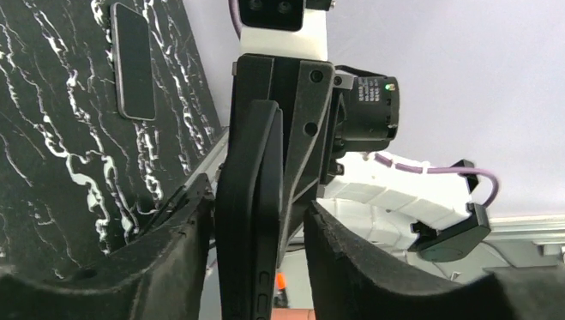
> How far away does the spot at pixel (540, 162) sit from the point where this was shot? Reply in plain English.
The spot at pixel (540, 162) sits 72.0 centimeters from the camera.
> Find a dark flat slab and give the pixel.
(134, 61)
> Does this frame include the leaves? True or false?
False
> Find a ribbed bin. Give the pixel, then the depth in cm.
I can't spot any ribbed bin.
